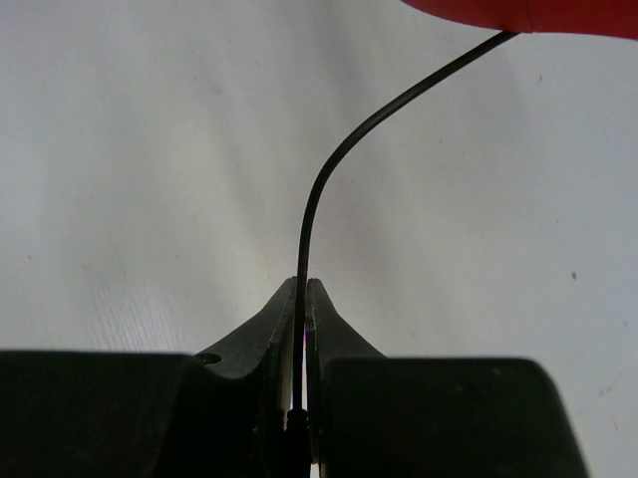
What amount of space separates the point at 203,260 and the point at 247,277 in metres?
0.036

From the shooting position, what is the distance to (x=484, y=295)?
0.350 m

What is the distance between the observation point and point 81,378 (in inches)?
1.27

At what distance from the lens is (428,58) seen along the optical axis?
0.368 m

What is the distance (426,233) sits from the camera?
345 mm

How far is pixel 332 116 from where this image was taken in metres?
0.339

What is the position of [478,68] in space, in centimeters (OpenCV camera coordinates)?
(15.5, -17.3, 37.8)

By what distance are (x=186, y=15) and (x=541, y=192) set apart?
36.0 centimetres

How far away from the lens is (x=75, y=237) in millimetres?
283

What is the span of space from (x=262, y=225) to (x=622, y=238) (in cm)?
36.1

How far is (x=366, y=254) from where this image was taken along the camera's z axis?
33.0 cm

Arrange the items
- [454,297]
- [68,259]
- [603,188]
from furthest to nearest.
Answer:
1. [603,188]
2. [454,297]
3. [68,259]

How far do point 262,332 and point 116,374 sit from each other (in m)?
0.061

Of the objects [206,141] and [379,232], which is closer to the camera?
[206,141]

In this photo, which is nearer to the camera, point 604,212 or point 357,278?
point 357,278

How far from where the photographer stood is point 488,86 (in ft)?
1.243

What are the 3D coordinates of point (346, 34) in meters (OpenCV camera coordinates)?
(0.025, -0.192, 0.352)
